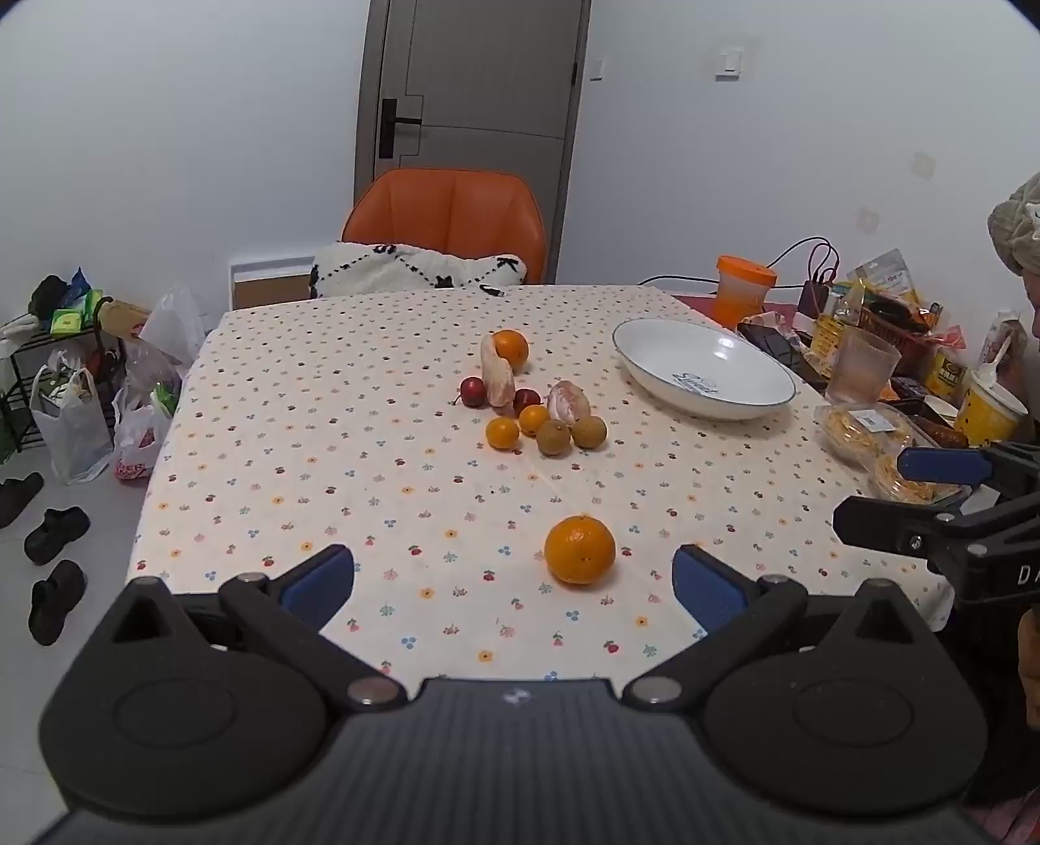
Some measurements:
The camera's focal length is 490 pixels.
Query: is the orange seen at column 579, row 544 thinner than 2cm across
a: Yes
b: No
Result: b
Query: Which of these is closer to the viewer: the orange seen at column 579, row 544 or the white bowl seen at column 702, row 371?
a: the orange
b: the white bowl
Result: a
Query: Using depth, how far is the orange seen at column 579, row 544 from the white bowl seen at column 702, row 371?
a: 11.3cm
b: 35.4cm
c: 62.6cm
d: 20.0cm
Result: b
